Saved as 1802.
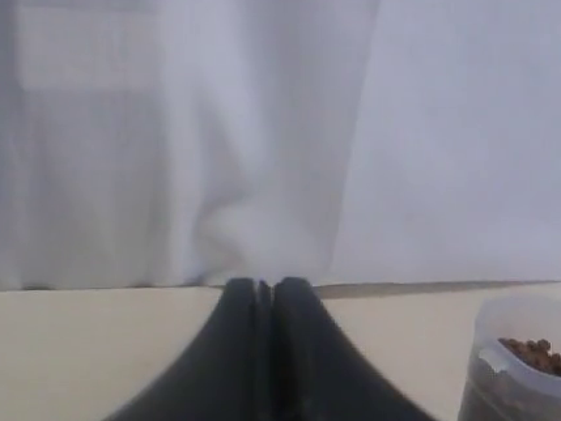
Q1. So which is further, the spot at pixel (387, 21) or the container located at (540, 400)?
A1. spot at pixel (387, 21)

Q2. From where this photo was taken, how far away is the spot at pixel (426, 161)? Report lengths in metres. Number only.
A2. 0.681

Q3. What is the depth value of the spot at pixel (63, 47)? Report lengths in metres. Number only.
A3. 0.574

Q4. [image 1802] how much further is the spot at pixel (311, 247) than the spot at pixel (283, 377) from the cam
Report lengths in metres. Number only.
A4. 0.608

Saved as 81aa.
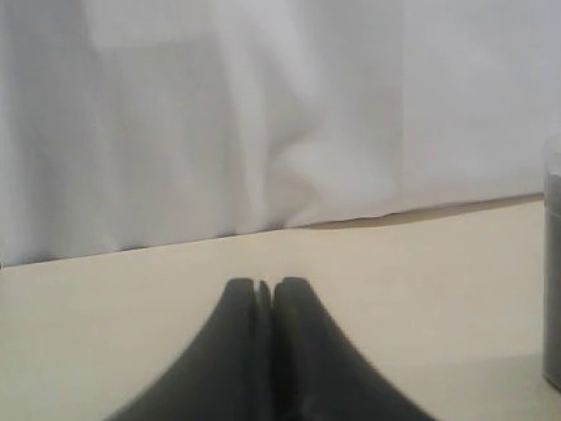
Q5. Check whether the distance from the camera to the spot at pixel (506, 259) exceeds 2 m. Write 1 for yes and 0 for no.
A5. 0

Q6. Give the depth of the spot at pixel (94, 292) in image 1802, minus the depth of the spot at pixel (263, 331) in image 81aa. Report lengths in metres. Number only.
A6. 0.614

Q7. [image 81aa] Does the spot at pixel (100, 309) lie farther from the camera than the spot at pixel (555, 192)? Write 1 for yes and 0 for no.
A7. 1

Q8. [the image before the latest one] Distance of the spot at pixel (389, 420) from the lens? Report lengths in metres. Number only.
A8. 0.072

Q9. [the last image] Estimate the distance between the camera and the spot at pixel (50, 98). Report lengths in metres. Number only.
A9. 0.657

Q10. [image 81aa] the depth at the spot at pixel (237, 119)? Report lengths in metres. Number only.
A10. 0.676

